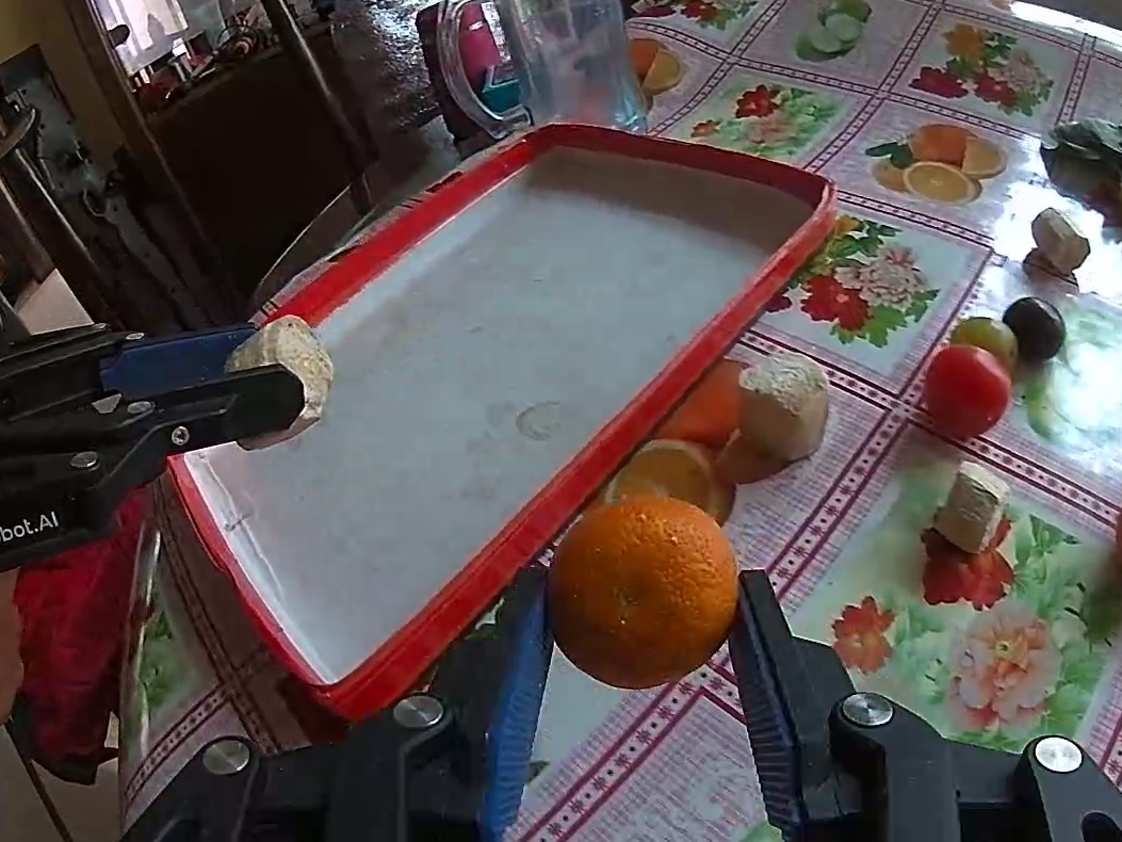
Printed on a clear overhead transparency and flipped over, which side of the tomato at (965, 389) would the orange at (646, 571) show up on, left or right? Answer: right
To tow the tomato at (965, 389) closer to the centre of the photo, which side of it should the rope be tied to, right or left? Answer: left
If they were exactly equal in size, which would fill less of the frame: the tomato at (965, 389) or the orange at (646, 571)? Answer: the tomato
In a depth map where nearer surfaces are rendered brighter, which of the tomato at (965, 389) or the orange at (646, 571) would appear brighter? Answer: the orange
